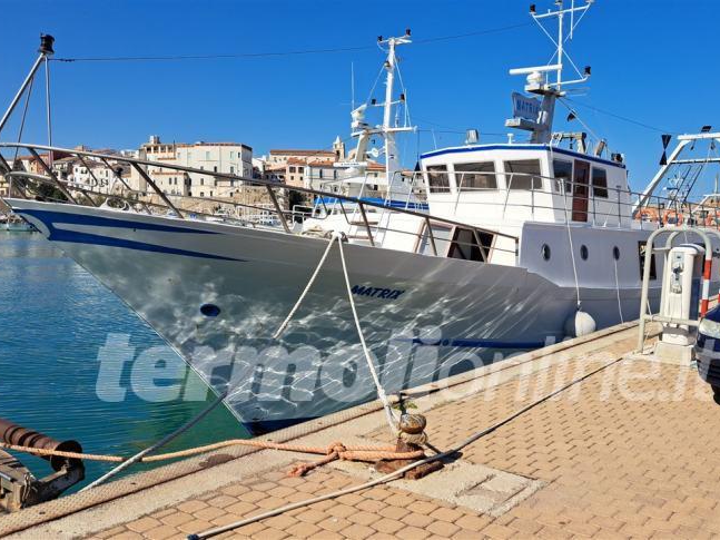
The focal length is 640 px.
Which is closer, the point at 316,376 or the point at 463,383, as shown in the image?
the point at 463,383

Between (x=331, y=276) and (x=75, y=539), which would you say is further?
(x=331, y=276)

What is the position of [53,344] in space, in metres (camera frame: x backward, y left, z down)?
(-18.68, 8.70, 2.12)

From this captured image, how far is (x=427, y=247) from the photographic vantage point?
36.5 ft

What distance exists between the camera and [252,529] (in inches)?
157

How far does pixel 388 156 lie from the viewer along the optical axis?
25567 millimetres

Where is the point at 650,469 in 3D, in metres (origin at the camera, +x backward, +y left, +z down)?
(-4.84, -2.25, 1.54)

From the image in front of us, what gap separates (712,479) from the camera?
465cm

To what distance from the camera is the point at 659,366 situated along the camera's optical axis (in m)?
8.05

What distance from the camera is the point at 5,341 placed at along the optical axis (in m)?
19.0

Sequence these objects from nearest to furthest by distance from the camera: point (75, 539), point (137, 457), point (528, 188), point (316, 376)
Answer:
point (75, 539) < point (137, 457) < point (316, 376) < point (528, 188)

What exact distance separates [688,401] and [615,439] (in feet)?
5.46

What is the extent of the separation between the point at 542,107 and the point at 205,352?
10.1 meters

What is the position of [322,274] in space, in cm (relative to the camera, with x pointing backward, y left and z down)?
(-776, 45, 5)

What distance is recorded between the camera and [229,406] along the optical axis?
29.5ft

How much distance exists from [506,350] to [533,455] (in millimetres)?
5623

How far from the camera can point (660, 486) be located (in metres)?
4.53

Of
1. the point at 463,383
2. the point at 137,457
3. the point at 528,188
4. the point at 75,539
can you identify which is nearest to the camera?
the point at 75,539

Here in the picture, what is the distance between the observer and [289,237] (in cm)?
740

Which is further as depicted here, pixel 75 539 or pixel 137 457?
pixel 137 457

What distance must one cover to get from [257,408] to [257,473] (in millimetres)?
4243

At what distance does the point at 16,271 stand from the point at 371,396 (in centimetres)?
3660

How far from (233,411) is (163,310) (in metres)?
1.87
